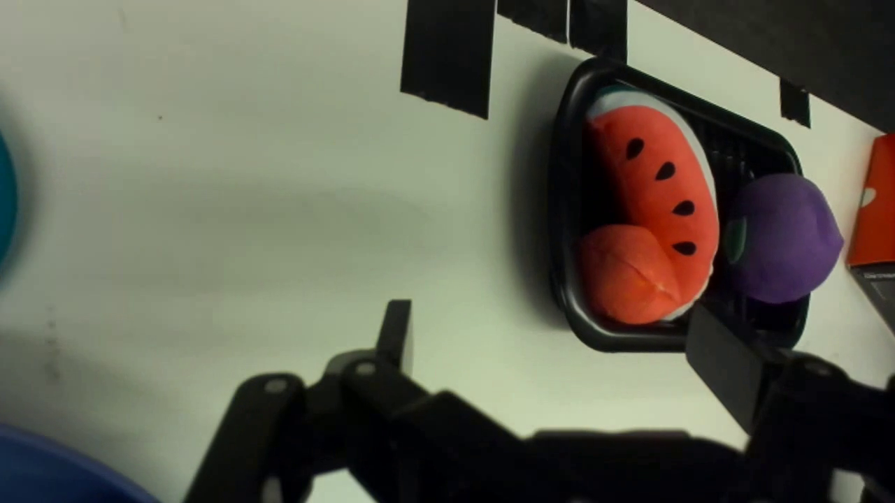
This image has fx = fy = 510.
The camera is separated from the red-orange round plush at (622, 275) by 24.7 centimeters.
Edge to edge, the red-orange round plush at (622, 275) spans 4.3 centimeters.
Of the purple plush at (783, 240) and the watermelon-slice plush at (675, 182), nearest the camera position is the watermelon-slice plush.
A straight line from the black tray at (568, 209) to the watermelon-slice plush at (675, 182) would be 6.0 centimeters long.
